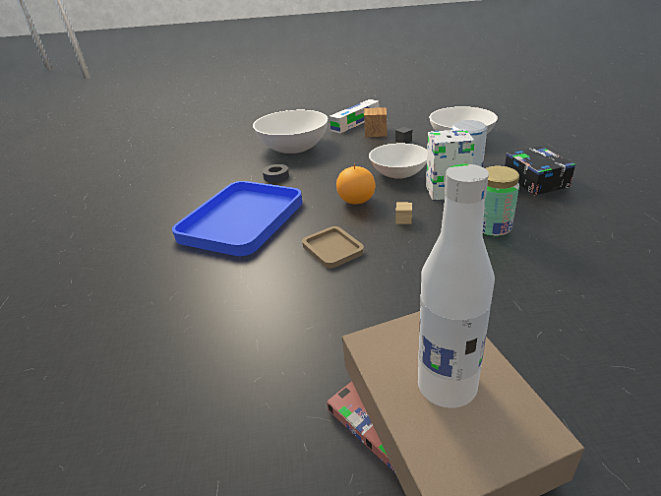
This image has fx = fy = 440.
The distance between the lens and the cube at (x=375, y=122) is 120 centimetres.
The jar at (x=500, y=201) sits 72 centimetres from the camera.
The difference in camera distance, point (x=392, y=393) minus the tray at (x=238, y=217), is -46 centimetres.
